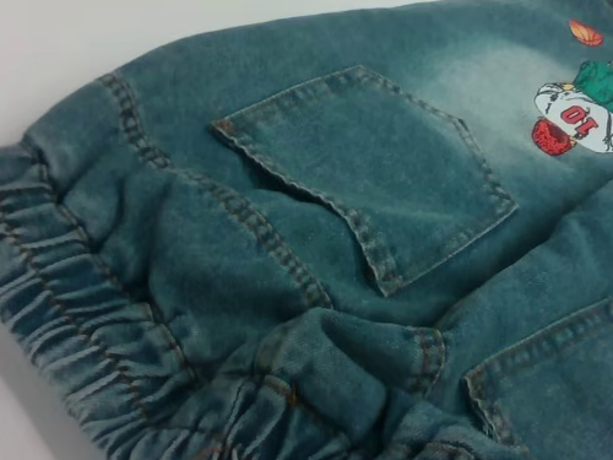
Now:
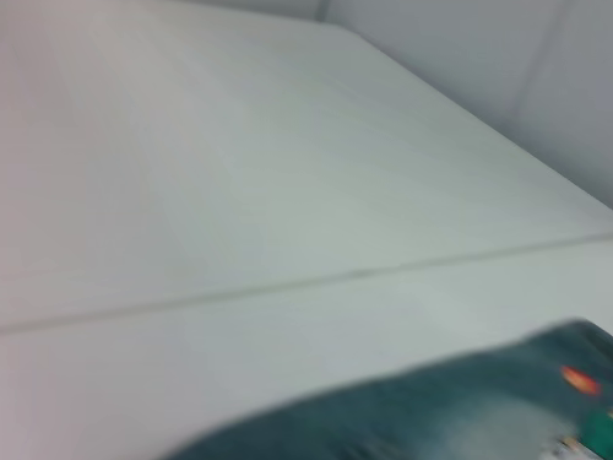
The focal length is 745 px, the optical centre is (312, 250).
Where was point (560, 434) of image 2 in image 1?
[557, 79]
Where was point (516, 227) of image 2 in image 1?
out of view
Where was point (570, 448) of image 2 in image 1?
[565, 91]
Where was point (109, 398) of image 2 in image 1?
[78, 5]
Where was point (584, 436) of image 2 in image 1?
[580, 81]
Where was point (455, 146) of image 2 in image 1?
out of view
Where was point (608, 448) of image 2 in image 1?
[605, 94]
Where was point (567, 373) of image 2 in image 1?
[571, 25]
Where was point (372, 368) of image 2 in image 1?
[365, 5]
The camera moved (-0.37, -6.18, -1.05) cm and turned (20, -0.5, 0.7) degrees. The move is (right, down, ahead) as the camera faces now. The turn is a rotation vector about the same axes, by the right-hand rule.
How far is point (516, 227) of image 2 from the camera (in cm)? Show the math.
Same point in image 1: out of view, so can't triangulate
Depth by eye ≈ 77.0 cm
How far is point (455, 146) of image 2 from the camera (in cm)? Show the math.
Same point in image 1: out of view, so can't triangulate
Depth by eye ≈ 92.2 cm
